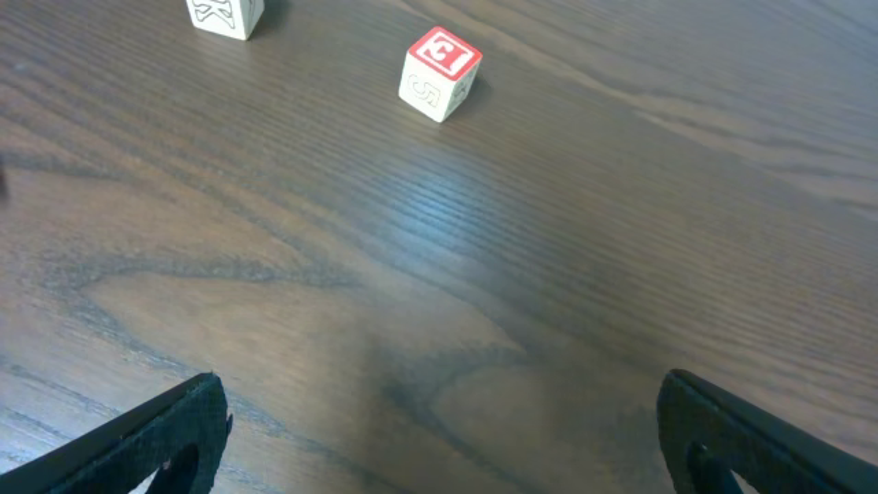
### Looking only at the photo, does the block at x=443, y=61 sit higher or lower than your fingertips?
higher

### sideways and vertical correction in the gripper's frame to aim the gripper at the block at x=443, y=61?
right 0.3 centimetres and up 6.3 centimetres

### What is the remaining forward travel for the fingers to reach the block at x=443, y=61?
16.7 centimetres

